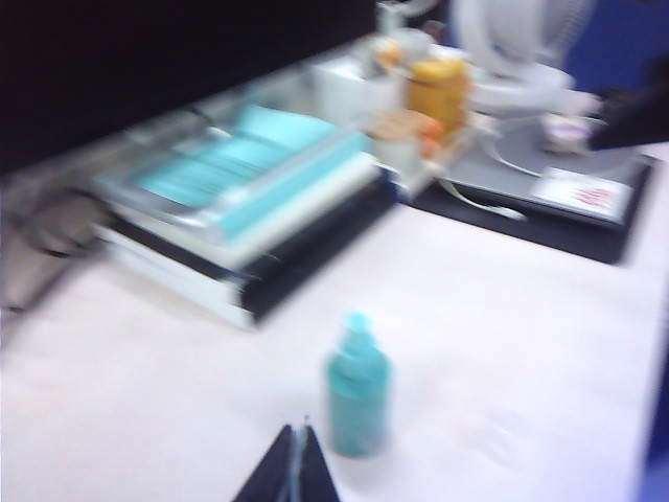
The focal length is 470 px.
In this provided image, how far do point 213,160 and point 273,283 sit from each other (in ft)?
0.558

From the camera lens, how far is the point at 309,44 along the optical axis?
21.55 inches

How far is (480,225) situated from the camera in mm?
585

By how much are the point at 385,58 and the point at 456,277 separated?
0.353m

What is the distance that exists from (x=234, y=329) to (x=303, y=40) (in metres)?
0.329

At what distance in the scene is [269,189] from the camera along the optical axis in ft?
1.551

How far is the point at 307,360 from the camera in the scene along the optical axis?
419 mm

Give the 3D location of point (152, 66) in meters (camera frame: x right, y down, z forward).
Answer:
(-0.156, -0.152, 0.389)

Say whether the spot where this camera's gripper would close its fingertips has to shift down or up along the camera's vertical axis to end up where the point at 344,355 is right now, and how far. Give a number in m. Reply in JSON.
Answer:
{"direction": "down", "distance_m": 0.028}

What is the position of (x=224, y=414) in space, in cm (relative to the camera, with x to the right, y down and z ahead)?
(-9.4, 12.8, 37.6)

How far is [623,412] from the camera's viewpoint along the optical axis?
0.367m

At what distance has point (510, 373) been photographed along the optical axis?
401 mm

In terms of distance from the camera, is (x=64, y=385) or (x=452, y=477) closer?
(x=452, y=477)

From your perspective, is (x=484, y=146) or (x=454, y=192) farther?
(x=484, y=146)

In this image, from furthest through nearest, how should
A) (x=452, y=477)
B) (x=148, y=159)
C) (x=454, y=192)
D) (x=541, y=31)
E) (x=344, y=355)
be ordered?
(x=541, y=31) → (x=454, y=192) → (x=148, y=159) → (x=452, y=477) → (x=344, y=355)

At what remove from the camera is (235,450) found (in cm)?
35.0

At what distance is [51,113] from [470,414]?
0.379 meters

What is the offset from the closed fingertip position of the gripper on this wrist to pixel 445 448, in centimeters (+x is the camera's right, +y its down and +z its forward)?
(8.4, 10.5, 25.3)

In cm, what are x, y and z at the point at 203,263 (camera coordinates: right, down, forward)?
(-13.5, 1.0, 45.9)

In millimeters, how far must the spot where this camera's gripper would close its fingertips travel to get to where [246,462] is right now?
279

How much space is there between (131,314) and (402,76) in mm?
498

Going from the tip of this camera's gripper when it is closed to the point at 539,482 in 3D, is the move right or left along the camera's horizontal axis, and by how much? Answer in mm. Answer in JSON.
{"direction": "right", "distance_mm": 143}

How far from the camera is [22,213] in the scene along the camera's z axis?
482 mm

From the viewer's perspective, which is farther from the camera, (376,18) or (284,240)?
(376,18)

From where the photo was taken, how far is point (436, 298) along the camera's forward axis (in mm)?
480

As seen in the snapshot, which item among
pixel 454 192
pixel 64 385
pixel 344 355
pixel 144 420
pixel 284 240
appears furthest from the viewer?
pixel 454 192

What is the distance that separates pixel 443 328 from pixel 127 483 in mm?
284
